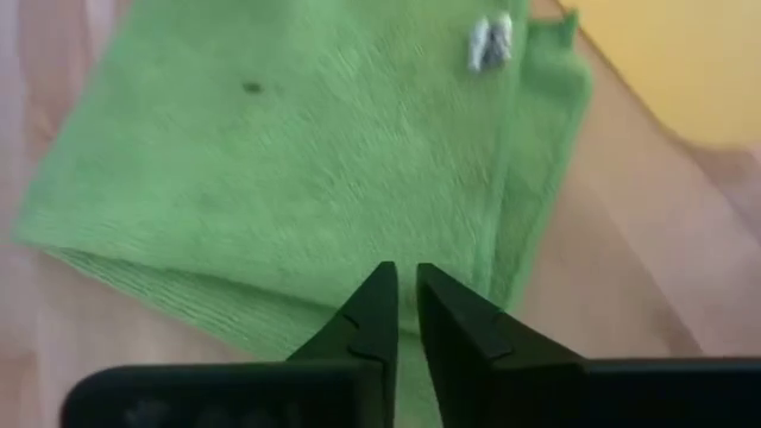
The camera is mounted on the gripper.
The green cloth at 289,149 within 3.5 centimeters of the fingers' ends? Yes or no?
No
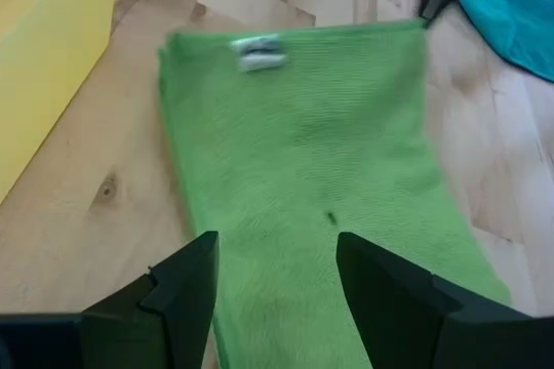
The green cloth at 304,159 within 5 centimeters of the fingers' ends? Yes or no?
No
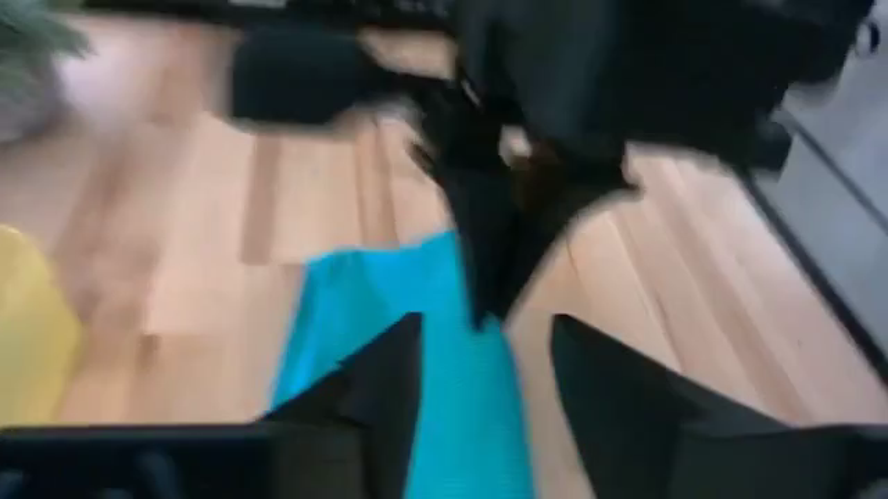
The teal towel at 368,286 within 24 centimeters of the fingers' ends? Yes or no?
Yes
